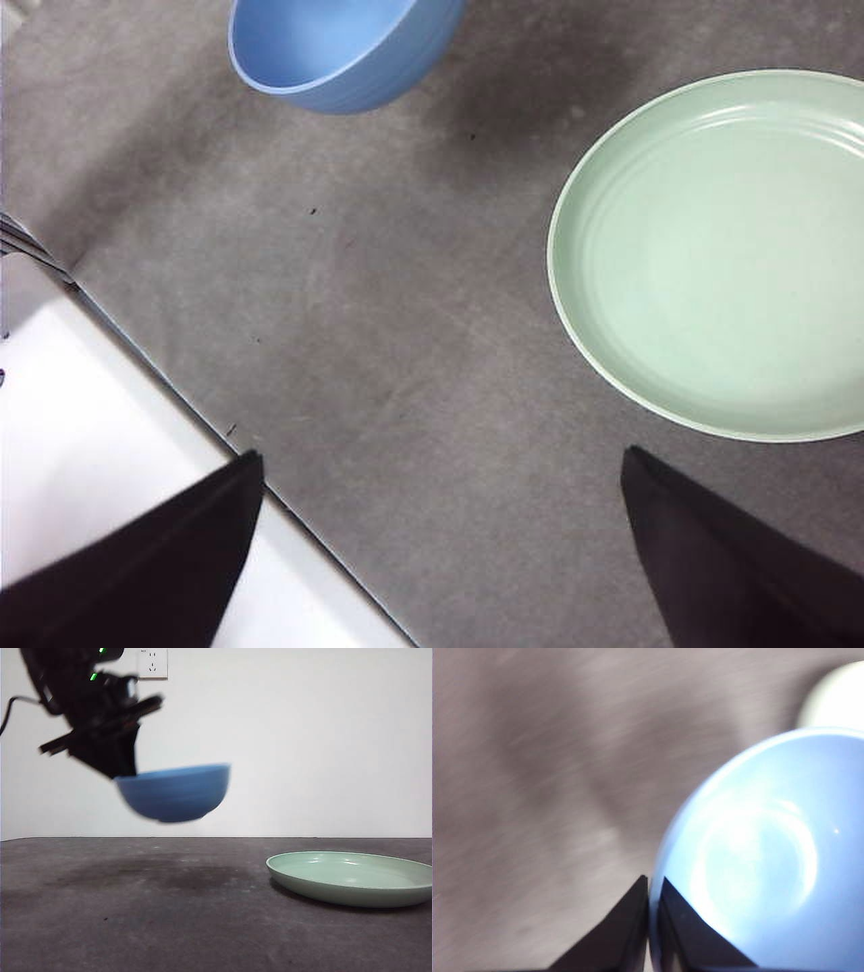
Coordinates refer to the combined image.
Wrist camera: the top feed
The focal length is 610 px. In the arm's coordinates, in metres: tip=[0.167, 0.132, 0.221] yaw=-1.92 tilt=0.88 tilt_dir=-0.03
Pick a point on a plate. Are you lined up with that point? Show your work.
Plate: at (729, 249)
Going straight down, the gripper lands at: (589, 558)
Gap right in the image ≈ 0.087 m
Gap up in the image ≈ 0.149 m
Image right, in the arm's axes = (cos(yaw), sin(yaw)) = (cos(-1.92), sin(-1.92)) = (-0.342, -0.940)
Image up, in the arm's axes = (-sin(yaw), cos(yaw)) = (0.940, -0.342)
Move = gap right · image right + gap up · image up = 0.087 · (-0.342, -0.940) + 0.149 · (0.940, -0.342) = (0.110, -0.133) m
New position = tip + move = (0.167, 0.132) + (0.110, -0.133) = (0.277, -0.001) m
Length of the move = √(0.110² + (-0.133)²) = 0.173 m
Lined up (within 0.02 m)? 0.173 ≥ 0.02, so no
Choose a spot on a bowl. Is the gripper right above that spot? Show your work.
Bowl: at (338, 47)
Going straight down, the gripper lands at: (589, 558)
Gap right in the image ≈ -0.107 m
Gap up in the image ≈ 0.276 m
Image right, in the arm's axes = (cos(yaw), sin(yaw)) = (cos(-1.92), sin(-1.92)) = (-0.342, -0.940)
Image up, in the arm's axes = (-sin(yaw), cos(yaw)) = (0.940, -0.342)
Move = gap right · image right + gap up · image up = -0.107 · (-0.342, -0.940) + 0.276 · (0.940, -0.342) = (0.296, 0.006) m
New position = tip + move = (0.167, 0.132) + (0.296, 0.006) = (0.463, 0.138) m
Length of the move = √(0.296² + 0.006²) = 0.296 m
Lined up (within 0.02 m)? 0.296 ≥ 0.02, so no
